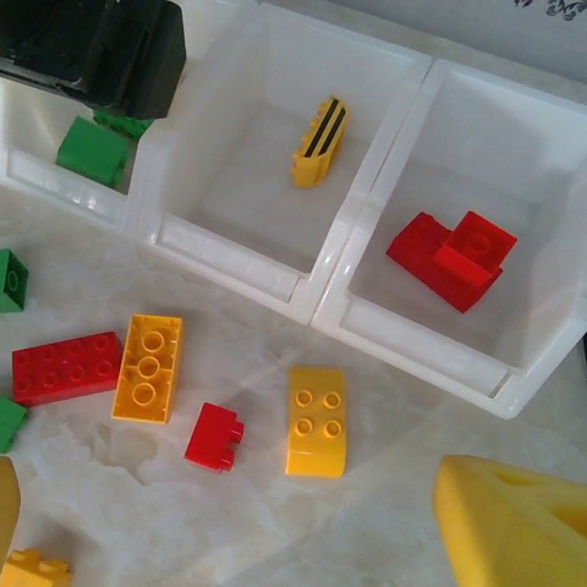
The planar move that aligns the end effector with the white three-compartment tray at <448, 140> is 16 cm right and 3 cm up.
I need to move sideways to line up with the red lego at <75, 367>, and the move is 9 cm left.
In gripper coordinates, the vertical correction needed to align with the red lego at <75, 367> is 9 cm down.
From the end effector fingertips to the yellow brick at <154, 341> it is 21 cm.
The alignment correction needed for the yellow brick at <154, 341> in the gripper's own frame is 4 cm left and 8 cm down.
